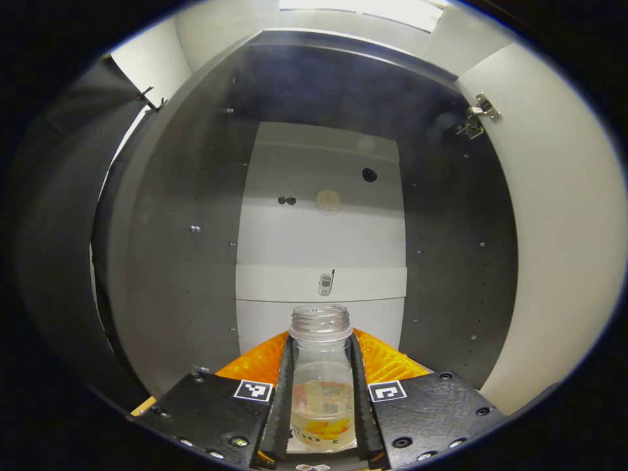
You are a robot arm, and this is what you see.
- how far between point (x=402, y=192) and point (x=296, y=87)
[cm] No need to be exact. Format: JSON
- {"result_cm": 33}
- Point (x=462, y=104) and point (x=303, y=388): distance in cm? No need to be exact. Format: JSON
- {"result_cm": 41}
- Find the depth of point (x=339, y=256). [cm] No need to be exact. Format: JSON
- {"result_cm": 38}
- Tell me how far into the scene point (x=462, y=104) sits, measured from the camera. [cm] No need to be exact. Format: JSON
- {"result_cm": 20}
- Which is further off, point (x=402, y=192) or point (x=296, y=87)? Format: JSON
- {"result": "point (x=402, y=192)"}
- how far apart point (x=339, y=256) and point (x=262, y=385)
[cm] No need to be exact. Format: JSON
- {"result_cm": 32}
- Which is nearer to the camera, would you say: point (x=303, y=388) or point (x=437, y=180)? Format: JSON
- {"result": "point (x=303, y=388)"}
